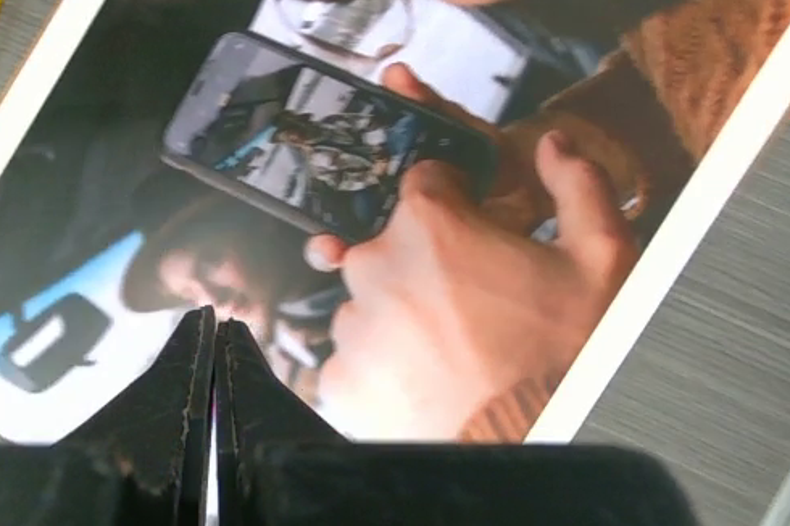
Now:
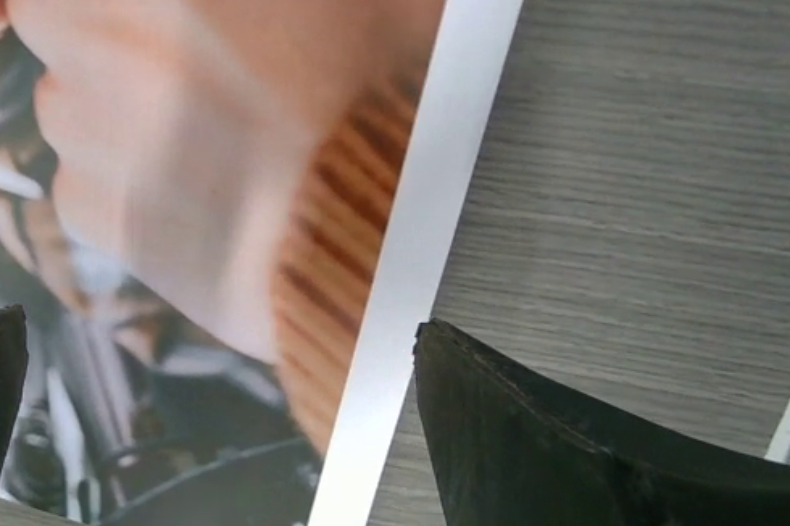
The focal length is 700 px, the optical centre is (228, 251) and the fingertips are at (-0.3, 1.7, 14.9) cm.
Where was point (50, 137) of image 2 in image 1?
[336, 337]
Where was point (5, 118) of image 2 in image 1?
[312, 315]
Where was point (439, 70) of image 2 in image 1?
[569, 380]
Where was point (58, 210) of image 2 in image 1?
[321, 380]
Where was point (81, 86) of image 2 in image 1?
[368, 316]
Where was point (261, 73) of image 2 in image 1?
[474, 349]
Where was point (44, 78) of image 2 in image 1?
[347, 303]
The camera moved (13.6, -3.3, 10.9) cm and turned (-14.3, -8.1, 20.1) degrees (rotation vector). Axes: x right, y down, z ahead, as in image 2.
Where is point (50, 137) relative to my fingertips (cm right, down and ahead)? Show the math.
Same point in image 1: (336, 337)
Lens distortion: small
Without the rotation = (336, 337) rotated by (14.3, 8.1, -20.1) degrees = (433, 102)
Parallax in x = 433 − 50 = 383 px
Pixels from centre = 433 − 228 = 205 px
Depth = (focal length × move right − pixels from centre × move ahead) / parallax = (700 × 13.6 − 205 × 10.9) / 383 = (9520 − 2234.5) / 383 = 7285.5 / 383 = 19.0 cm
Right of the camera = (x − centre x) × depth / focal length = (50 − 228) × 19.0 / 700 = -4.8 cm
Down from the camera = (y − centre y) × depth / focal length = (137 − 251) × 19.0 / 700 = -3.1 cm
From the fingertips = (right, down, depth) − fingertips = (-4.8, -3.1, 19.0) − (-0.3, 1.7, 14.9) = (-4.5, -4.8, 4.1) cm
Would the fingertips close on that exact spot? no
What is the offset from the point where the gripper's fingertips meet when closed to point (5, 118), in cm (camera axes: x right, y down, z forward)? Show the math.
Same point in image 1: (312, 315)
Lens distortion: small
Without the rotation = (312, 315) rotated by (14.3, 8.1, -20.1) degrees = (402, 89)
Parallax in x = 402 − 5 = 397 px
Pixels from centre = 402 − 228 = 174 px
Depth = (focal length × move right − pixels from centre × move ahead) / parallax = (700 × 13.6 − 174 × 10.9) / 397 = (9520 − 1896.6) / 397 = 7623.4 / 397 = 19.2 cm
Right of the camera = (x − centre x) × depth / focal length = (5 − 228) × 19.2 / 700 = -6.1 cm
Down from the camera = (y − centre y) × depth / focal length = (118 − 251) × 19.2 / 700 = -3.6 cm
From the fingertips = (right, down, depth) − fingertips = (-6.1, -3.6, 19.2) − (-0.3, 1.7, 14.9) = (-5.8, -5.3, 4.3) cm
Would the fingertips close on that exact spot? no
